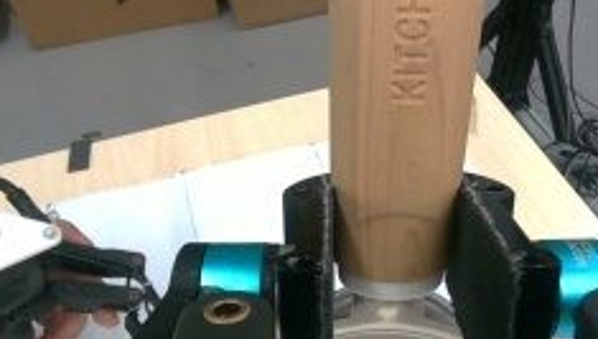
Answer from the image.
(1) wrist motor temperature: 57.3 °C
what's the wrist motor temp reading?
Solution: The wrist motor is at 57.3 °C.
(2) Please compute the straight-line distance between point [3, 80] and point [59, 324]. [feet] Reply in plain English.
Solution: That's roughly 5.5 ft.
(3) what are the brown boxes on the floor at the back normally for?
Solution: Storing or shipping things
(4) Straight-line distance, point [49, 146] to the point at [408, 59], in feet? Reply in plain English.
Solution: Straight line: 5.4 ft.
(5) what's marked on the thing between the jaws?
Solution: Engraved letters reading "KITCH"
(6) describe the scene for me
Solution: A gripper with black jaws and teal parts is holding a wooden cylindrical piece upright over a light wood table with white sheets on it. A hand and some black hardware are at the left. Cardboard boxes sit on a grey floor behind, and there are black cables and a dark frame at the right.
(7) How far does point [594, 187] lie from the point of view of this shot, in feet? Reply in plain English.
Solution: Roughly 4.2 ft.
